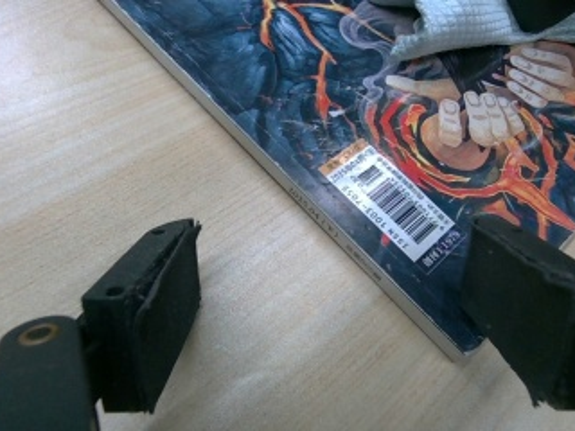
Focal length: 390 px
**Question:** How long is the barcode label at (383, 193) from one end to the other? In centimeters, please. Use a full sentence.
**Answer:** Taking its longest dimension, the barcode label at (383, 193) measures about 3.8 cm.

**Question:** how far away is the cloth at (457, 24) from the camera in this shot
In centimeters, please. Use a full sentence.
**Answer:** The camera is separated from the cloth at (457, 24) by 14.3 cm.

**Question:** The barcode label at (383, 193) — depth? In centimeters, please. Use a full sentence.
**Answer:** The barcode label at (383, 193) has a depth from the camera of 11.6 cm.

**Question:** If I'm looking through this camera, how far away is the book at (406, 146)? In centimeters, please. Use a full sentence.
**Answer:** From the lens, the book at (406, 146) is about 12.6 cm away.

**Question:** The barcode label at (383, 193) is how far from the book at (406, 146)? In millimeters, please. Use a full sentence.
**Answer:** In the real scene, the book at (406, 146) and the barcode label at (383, 193) are separated by 21 mm, point to point.

